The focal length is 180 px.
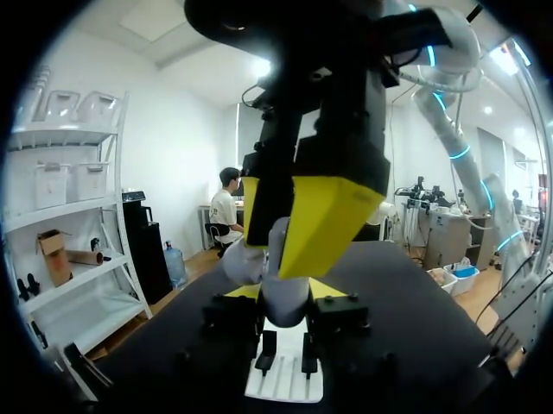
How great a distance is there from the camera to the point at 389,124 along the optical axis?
2.44 m

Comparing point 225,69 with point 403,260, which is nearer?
point 403,260

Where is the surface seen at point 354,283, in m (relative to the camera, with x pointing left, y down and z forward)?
(-0.183, 0.189, 0.424)

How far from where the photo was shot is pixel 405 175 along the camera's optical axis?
2.51 m

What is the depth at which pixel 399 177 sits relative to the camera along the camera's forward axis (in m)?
2.54

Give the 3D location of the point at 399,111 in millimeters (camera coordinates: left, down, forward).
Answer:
(-1989, -1725, 2338)

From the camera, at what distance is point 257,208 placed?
0.09 m

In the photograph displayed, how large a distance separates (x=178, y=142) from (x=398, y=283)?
100.66 inches

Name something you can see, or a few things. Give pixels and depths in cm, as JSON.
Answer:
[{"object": "case", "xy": [282, 297], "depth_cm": 7.7}]

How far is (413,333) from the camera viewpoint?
20.7 centimetres

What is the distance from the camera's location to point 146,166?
1.53m

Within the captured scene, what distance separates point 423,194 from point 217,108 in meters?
3.34

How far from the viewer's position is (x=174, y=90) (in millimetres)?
1686

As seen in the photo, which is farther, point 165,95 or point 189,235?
point 189,235

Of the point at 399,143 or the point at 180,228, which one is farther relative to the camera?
the point at 399,143

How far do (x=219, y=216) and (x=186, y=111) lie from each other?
162.7cm

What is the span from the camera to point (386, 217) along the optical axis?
4.413 ft

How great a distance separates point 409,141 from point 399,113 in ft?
1.75
